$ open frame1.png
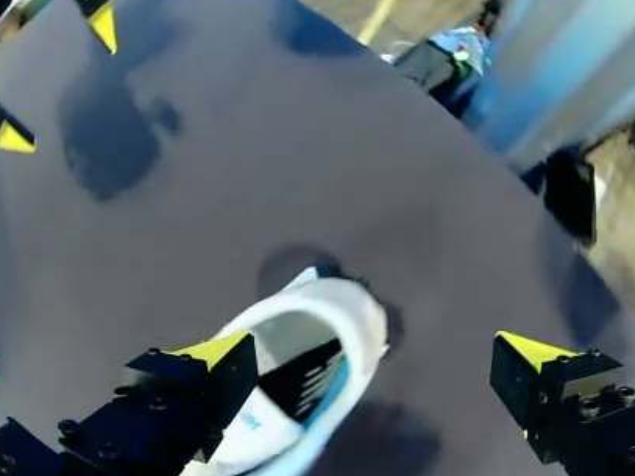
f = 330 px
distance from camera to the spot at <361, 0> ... 1358 mm
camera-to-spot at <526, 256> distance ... 281 mm
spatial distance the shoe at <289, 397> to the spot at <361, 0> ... 1755 mm
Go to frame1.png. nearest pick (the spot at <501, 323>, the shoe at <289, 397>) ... the shoe at <289, 397>
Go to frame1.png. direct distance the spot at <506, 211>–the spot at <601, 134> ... 459 mm
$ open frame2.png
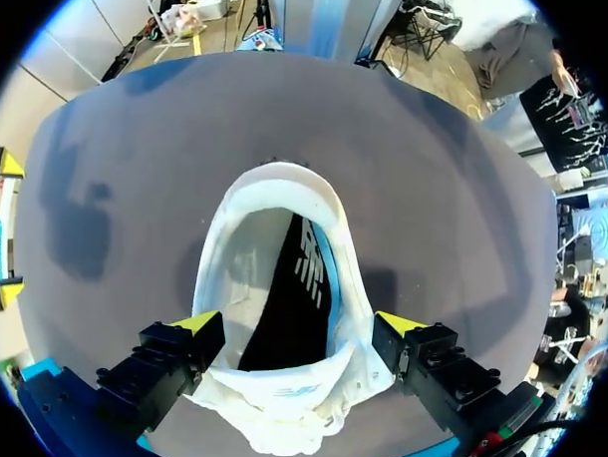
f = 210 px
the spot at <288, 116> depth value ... 208 mm
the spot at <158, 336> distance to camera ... 59 mm
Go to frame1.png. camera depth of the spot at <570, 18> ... 292 mm
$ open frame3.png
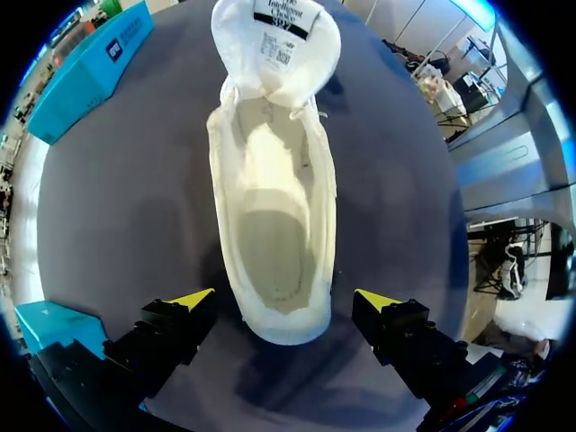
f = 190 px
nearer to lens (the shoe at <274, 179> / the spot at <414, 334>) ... the spot at <414, 334>
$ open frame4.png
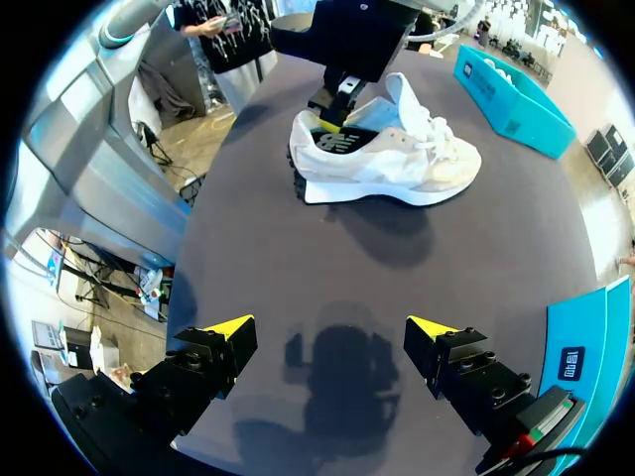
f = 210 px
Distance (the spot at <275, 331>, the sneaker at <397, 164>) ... 254 mm
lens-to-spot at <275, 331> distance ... 240 mm
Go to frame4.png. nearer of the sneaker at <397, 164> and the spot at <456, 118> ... the sneaker at <397, 164>
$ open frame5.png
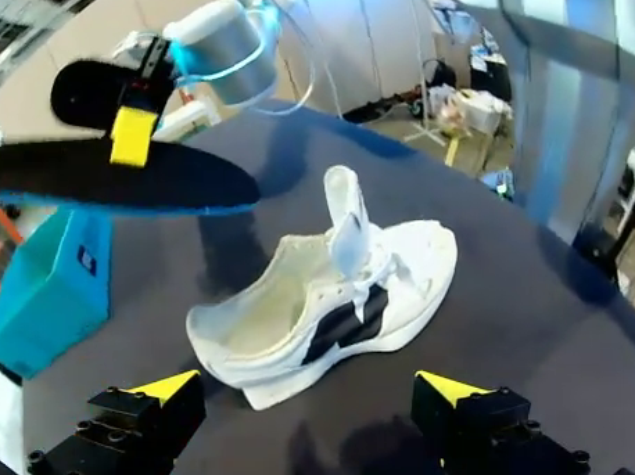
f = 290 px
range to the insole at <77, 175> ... 110 mm
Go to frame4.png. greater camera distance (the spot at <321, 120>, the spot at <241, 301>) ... the spot at <241, 301>
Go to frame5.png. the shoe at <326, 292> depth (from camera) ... 218 mm
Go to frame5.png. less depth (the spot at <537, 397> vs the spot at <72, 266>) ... the spot at <537, 397>
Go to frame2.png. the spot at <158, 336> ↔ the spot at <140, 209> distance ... 192 mm
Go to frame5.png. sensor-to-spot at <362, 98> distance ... 2414 mm
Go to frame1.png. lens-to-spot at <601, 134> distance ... 465 mm
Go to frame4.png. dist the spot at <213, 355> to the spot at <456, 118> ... 559 mm
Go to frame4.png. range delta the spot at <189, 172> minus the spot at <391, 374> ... 1232 mm
